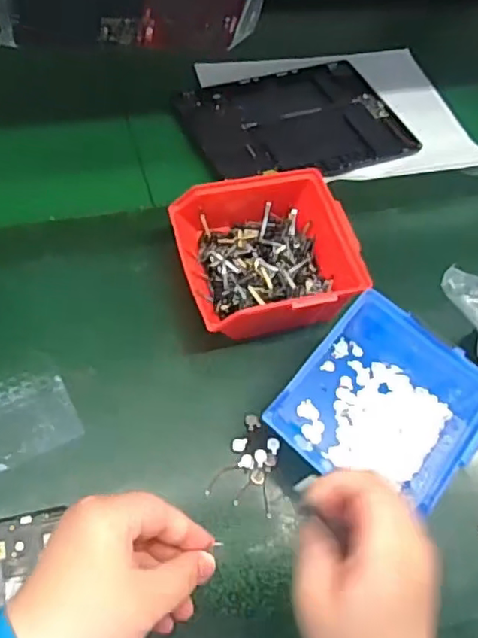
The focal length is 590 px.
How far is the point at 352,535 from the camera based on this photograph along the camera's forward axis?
0.30 meters

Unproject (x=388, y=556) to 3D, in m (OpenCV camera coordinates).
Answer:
(0.069, 0.111, 0.294)

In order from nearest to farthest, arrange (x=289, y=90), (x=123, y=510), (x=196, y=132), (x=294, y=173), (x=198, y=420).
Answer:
(x=123, y=510), (x=198, y=420), (x=294, y=173), (x=196, y=132), (x=289, y=90)

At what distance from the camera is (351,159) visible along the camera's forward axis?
0.62 m

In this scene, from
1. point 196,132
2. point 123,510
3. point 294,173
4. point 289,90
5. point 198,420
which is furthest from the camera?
point 289,90

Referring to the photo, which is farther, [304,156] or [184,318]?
[304,156]

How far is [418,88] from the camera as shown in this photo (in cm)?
70.3

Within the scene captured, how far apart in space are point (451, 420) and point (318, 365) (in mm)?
111

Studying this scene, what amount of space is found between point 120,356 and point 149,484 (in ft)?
0.34

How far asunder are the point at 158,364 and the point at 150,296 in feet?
0.21

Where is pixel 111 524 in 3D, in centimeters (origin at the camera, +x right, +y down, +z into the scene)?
(-6.4, 10.1, 29.1)

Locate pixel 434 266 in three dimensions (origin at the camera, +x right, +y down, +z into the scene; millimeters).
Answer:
(187, -52, 591)

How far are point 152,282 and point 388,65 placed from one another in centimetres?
42.9

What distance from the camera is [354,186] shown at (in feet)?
2.00

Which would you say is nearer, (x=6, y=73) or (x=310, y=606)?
(x=310, y=606)

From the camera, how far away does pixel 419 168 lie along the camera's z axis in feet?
2.06

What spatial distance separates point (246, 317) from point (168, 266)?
0.10m

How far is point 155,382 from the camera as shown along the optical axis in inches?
18.42

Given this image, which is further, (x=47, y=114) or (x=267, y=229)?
(x=47, y=114)

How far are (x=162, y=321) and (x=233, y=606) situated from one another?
0.22 meters

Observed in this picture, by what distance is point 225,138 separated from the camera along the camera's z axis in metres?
0.60

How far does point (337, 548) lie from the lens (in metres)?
0.31

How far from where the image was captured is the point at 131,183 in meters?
0.57
